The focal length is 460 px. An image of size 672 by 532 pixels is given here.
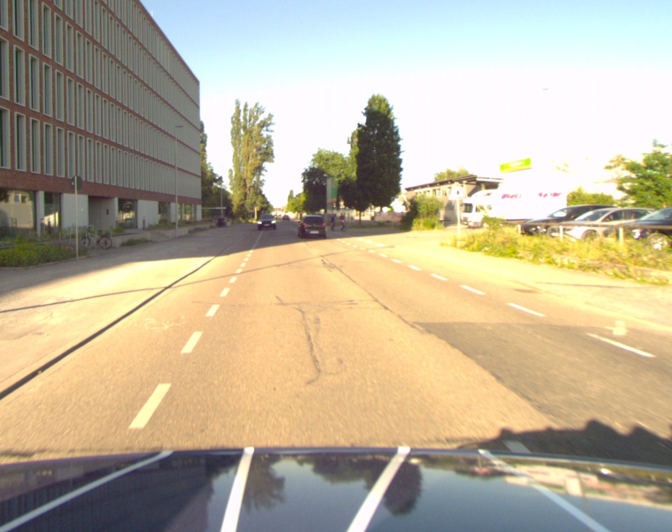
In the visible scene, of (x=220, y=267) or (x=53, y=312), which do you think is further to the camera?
(x=220, y=267)

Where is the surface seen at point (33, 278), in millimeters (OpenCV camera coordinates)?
(-8513, 421, 11640)

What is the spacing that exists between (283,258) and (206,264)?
174 inches

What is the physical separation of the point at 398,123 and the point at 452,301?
145 feet

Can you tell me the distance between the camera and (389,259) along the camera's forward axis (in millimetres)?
20431

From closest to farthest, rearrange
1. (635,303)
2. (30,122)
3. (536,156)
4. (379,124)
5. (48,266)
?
(635,303) < (48,266) < (30,122) < (379,124) < (536,156)

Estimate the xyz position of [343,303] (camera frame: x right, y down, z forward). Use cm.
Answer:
(5, 75, 978)

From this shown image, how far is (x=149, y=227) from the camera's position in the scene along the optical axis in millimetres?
34187

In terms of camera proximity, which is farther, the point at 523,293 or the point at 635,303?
the point at 523,293

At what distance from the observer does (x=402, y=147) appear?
5174 centimetres

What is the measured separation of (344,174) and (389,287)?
64.2m

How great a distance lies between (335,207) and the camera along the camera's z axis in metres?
76.1

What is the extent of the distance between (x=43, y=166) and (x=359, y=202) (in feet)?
149

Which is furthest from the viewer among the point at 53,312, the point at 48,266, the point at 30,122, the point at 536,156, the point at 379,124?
the point at 536,156

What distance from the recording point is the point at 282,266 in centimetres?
1785

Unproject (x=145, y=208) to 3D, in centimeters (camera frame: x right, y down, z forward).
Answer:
(-1775, -516, 3960)

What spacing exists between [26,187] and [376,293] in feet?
65.7

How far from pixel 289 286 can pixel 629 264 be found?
7824mm

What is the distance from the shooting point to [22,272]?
41.4 feet

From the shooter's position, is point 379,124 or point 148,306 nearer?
point 148,306

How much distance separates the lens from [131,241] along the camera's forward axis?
23753mm

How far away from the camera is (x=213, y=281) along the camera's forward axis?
1218cm

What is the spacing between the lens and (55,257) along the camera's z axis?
48.1 ft
